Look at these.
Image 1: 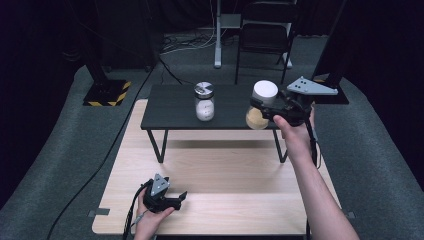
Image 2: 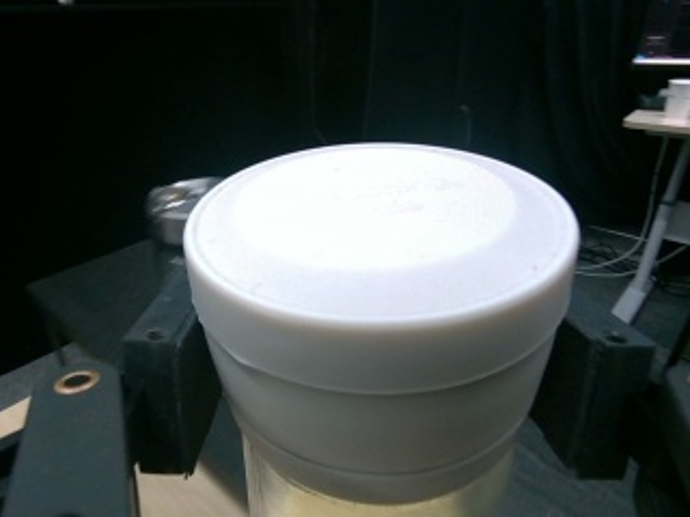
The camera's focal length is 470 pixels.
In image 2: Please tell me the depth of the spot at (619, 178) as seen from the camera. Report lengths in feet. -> approx. 6.6 feet
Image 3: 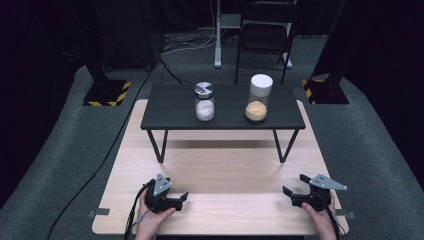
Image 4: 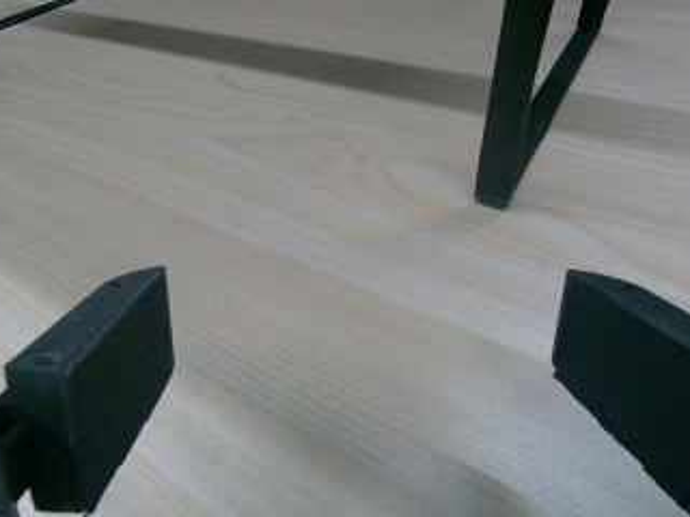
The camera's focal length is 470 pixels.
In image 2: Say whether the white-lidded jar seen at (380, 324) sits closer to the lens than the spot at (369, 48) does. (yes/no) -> yes
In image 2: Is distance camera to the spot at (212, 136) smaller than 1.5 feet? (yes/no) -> no
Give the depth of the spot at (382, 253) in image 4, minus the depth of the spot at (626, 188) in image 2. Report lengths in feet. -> -6.2 feet
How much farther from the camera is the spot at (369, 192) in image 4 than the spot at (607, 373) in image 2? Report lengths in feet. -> 0.3 feet
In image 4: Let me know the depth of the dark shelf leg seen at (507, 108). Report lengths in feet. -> approx. 0.4 feet
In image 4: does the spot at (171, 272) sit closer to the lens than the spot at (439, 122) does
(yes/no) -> yes
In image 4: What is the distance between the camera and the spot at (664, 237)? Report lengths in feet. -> approx. 0.4 feet
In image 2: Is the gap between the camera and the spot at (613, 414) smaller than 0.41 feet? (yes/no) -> yes
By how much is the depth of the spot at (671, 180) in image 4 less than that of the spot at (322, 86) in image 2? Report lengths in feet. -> 3.9 feet
